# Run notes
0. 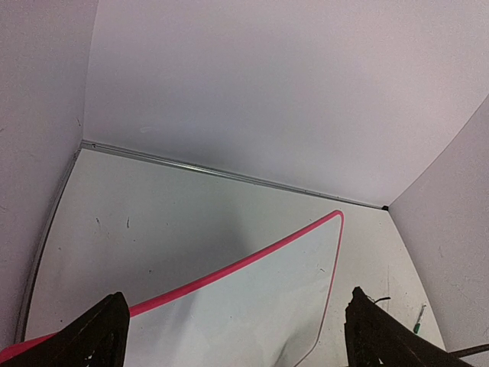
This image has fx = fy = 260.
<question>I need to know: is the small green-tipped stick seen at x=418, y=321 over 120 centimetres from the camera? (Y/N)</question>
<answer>N</answer>
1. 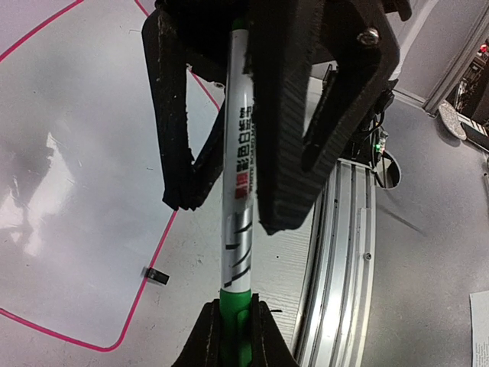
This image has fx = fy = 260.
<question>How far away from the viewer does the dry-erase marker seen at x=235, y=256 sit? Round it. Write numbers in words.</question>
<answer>Eight centimetres</answer>
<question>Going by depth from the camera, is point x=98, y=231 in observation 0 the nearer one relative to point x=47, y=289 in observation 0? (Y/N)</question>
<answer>N</answer>
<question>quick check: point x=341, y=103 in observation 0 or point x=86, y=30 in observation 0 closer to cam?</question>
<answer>Point x=86, y=30 in observation 0</answer>
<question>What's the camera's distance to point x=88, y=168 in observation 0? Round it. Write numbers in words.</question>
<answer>Fifty-four centimetres</answer>
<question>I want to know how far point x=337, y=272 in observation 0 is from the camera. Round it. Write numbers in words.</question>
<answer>Sixty-two centimetres</answer>
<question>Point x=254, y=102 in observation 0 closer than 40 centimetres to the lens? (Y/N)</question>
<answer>N</answer>
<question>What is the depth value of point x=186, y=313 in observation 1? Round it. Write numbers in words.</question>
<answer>Thirty-one centimetres</answer>
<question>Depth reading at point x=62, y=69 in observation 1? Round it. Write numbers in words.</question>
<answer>Twenty-two centimetres</answer>
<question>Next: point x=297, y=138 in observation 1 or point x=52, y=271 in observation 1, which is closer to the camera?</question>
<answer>Point x=297, y=138 in observation 1</answer>
